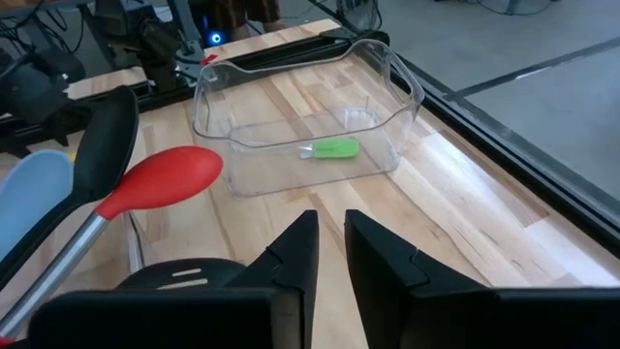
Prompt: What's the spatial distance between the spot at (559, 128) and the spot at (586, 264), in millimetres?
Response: 1836

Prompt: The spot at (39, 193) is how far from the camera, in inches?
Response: 10.6

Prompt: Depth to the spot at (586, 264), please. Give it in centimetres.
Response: 30.6

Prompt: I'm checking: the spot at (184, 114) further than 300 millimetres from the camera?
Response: yes

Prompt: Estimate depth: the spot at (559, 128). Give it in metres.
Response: 1.724

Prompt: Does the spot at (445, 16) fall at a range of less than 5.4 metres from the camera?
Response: yes

